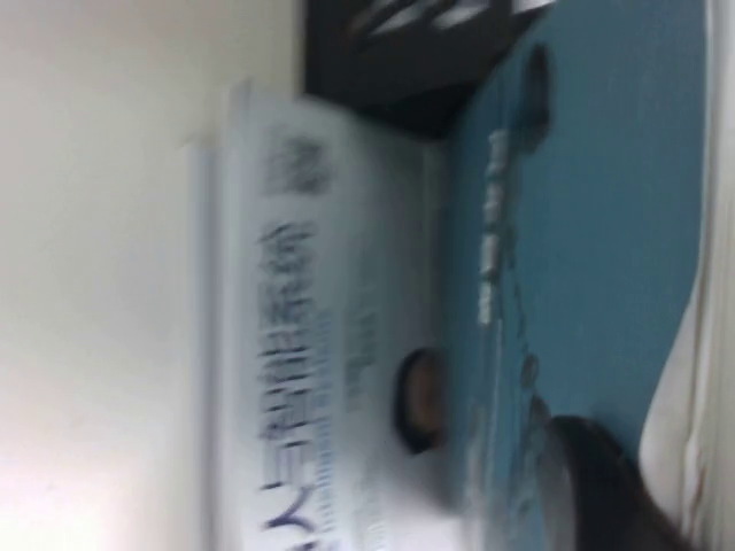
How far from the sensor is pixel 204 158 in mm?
301

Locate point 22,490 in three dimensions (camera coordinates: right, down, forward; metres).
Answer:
(-0.116, 0.070, 0.237)

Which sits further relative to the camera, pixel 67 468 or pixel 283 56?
pixel 283 56

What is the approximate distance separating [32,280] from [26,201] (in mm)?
28

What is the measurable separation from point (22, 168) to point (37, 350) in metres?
0.06

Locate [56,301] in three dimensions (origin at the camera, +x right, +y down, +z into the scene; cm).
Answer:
(-11.0, 0.6, 25.1)

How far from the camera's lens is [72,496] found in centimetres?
25.0

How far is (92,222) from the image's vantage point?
10.38 inches

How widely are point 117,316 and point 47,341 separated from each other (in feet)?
0.09

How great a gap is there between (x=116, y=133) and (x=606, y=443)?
0.23 m

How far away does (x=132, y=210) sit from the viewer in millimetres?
277

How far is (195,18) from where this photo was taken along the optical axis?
306 mm

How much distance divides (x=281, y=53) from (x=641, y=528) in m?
0.31

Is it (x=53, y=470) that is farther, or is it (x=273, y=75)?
(x=273, y=75)

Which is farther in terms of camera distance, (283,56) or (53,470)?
(283,56)

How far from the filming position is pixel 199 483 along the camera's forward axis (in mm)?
287

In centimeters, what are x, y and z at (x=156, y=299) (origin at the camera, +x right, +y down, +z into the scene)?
(-8.4, 0.6, 28.1)

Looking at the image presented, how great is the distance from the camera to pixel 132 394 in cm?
27.0

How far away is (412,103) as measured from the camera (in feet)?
0.99

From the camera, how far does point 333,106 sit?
32.5 cm

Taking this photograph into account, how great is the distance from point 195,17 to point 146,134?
6.2 centimetres
